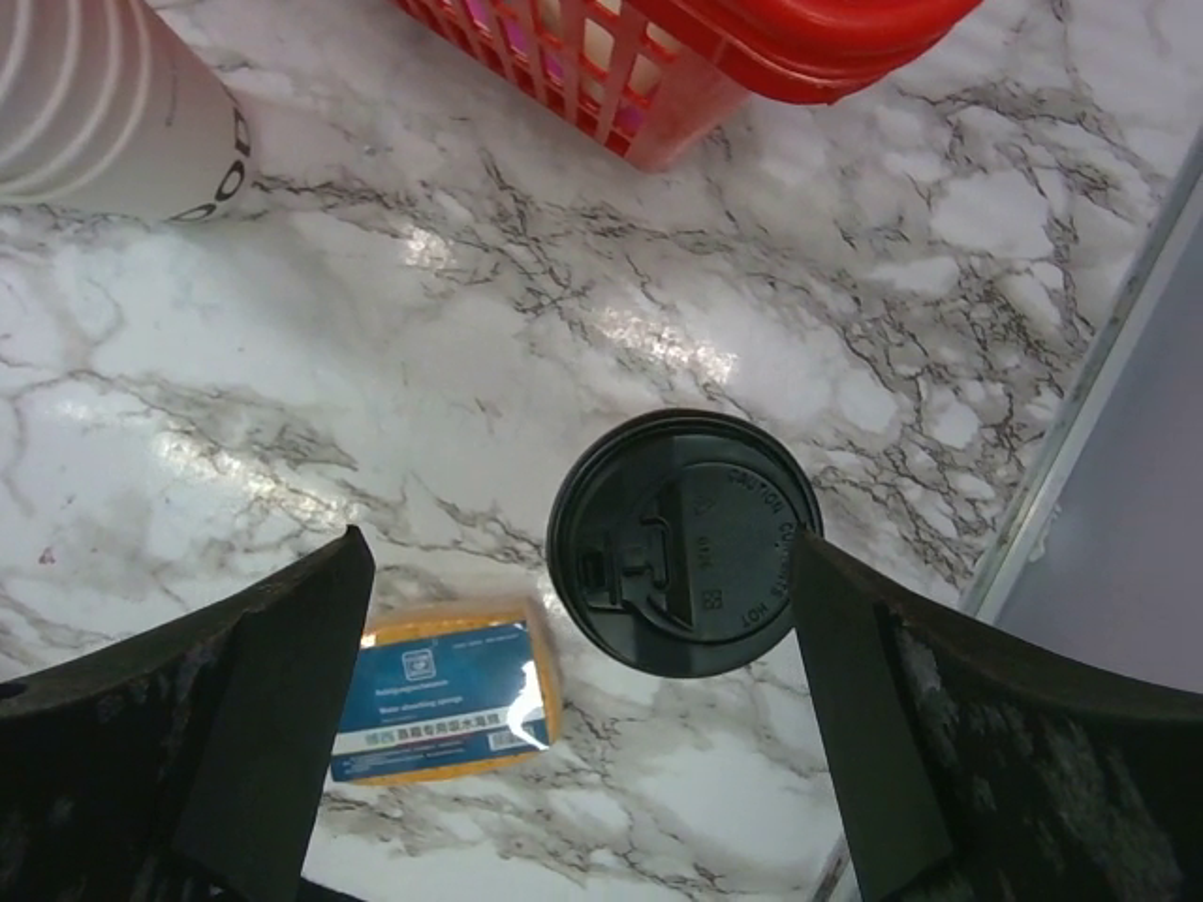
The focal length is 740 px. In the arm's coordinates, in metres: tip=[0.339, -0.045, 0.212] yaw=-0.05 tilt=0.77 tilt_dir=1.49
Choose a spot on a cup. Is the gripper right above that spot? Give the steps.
Cup: pixel (143, 136)
Spot straight below the gripper: (577, 492)
Error right in the image ~ -0.135 m
Error up in the image ~ 0.113 m
Image right, in the arm's axes = (cos(yaw), sin(yaw)) = (cos(-0.05), sin(-0.05)) = (0.999, -0.050)
Image up, in the arm's axes = (-sin(yaw), cos(yaw)) = (0.050, 0.999)
Move = error right * image right + error up * image up = -0.135 * (0.999, -0.050) + 0.113 * (0.050, 0.999) = (-0.129, 0.120) m
New position = tip + move = (0.339, -0.045) + (-0.129, 0.120) = (0.210, 0.075) m
Length of the move = sqrt((-0.129)**2 + 0.120**2) = 0.176 m
Lined up (within 0.02 m)? 0.176 >= 0.02, so no
